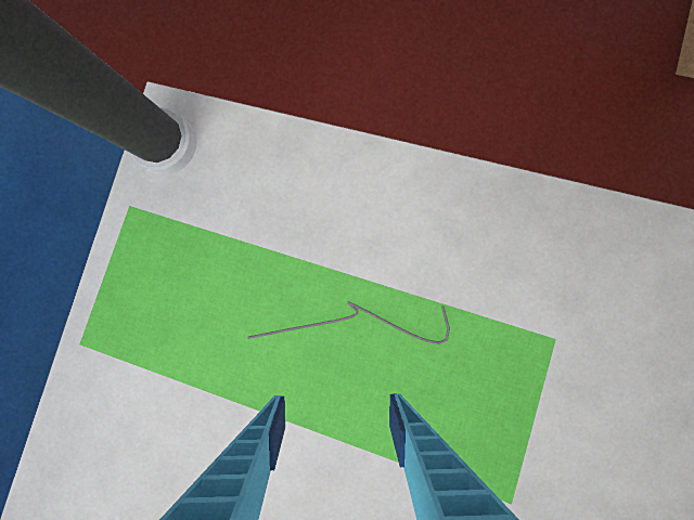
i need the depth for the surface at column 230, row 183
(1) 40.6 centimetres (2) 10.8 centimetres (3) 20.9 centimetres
1
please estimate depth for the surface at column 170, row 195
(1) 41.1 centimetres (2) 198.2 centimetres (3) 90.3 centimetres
1
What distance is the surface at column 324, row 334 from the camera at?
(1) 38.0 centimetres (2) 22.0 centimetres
1
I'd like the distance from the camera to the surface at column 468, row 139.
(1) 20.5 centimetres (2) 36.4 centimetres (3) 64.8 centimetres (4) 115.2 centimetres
4
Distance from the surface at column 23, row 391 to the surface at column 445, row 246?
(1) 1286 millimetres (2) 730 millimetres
2
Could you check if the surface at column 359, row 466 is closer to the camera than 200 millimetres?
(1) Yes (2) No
2
